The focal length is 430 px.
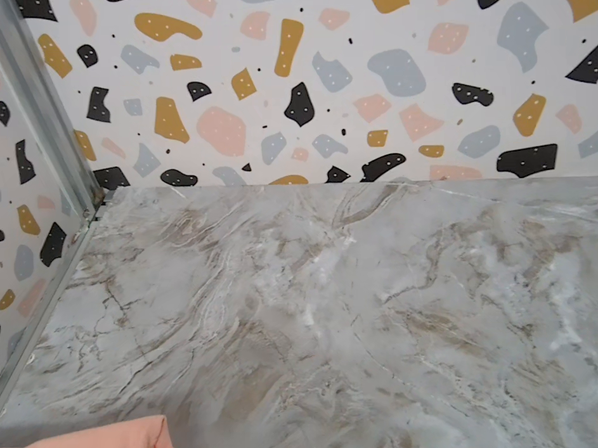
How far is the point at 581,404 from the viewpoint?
0.32 meters

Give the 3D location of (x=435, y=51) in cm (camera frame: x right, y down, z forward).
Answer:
(12.2, -14.6, 45.9)

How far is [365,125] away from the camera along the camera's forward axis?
50.6 cm

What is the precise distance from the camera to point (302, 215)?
48.2 cm

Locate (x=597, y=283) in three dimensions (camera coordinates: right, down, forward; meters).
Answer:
(0.244, 0.051, 0.397)

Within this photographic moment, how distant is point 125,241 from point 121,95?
154 mm

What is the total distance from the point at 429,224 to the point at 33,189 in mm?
442

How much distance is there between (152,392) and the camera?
329 mm

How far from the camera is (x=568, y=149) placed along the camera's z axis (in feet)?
1.69

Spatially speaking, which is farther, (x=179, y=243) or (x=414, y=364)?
(x=179, y=243)

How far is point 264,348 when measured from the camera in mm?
358

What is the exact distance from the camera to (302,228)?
0.47m

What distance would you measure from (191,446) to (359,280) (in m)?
0.21

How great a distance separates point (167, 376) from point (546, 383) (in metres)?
0.29

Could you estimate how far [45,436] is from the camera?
0.30 metres

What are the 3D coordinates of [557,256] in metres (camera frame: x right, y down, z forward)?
(0.225, 0.032, 0.421)

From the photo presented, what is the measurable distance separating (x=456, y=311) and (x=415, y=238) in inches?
3.48

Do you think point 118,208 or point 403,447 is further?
point 118,208

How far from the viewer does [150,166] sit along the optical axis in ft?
1.79

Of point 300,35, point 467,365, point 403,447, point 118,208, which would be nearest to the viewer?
point 403,447

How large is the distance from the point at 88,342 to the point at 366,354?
254 millimetres

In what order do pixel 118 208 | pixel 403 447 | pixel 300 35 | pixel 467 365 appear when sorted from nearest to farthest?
pixel 403 447 < pixel 467 365 < pixel 300 35 < pixel 118 208
